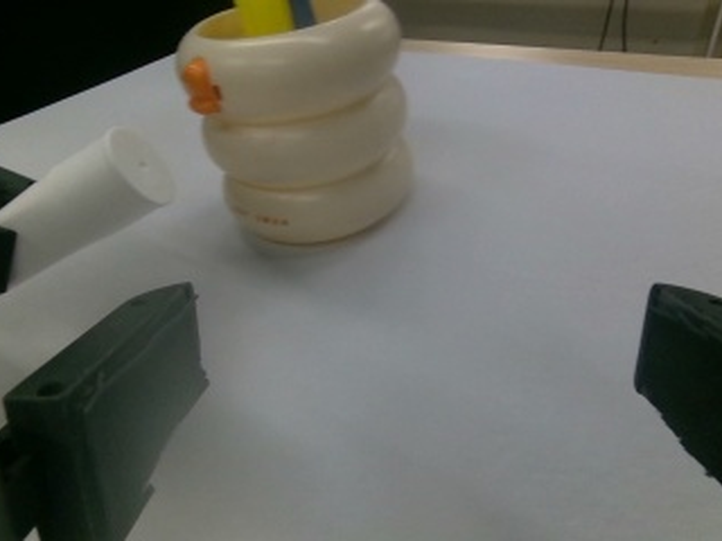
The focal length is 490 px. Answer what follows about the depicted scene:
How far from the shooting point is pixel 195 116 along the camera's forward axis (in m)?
0.41

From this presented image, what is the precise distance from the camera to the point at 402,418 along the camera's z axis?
0.17 meters

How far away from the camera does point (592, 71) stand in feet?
1.19

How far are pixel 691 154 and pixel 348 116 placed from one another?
191 mm

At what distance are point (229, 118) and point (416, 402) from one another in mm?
138

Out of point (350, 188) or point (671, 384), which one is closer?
point (671, 384)

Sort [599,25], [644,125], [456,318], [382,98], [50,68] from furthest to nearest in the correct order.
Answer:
[599,25]
[50,68]
[644,125]
[382,98]
[456,318]

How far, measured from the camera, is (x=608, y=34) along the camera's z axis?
4.182 feet

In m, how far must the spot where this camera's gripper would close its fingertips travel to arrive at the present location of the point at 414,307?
0.09

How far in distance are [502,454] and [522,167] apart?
17.7 centimetres

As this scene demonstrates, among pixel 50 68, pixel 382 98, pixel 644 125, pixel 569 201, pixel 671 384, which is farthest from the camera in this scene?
pixel 50 68

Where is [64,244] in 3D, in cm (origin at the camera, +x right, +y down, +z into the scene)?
(-8.3, -0.7, 14.0)

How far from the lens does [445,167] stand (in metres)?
0.29

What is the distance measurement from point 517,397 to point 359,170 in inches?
4.83

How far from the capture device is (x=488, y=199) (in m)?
0.26

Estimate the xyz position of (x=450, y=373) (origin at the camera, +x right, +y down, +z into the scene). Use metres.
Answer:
(0.032, 0.037, 0.176)

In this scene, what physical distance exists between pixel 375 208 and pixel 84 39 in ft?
3.42

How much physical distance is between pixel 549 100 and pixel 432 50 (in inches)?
8.90

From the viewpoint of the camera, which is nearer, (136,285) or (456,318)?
(456,318)

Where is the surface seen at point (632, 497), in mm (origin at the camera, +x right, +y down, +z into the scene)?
(76, 63, 134)

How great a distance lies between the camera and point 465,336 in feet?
0.62

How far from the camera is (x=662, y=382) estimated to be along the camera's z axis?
8.6 centimetres

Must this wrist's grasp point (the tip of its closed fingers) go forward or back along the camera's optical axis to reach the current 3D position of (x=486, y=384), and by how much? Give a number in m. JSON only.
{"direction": "forward", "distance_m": 0.058}

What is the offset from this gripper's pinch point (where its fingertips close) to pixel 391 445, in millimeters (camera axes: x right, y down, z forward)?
(-2, 50, 46)

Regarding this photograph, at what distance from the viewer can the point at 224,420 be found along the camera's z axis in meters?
0.18

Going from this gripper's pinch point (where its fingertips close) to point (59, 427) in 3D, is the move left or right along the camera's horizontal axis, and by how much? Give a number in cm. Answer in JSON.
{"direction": "left", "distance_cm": 4.8}

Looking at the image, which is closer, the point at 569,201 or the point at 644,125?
the point at 569,201
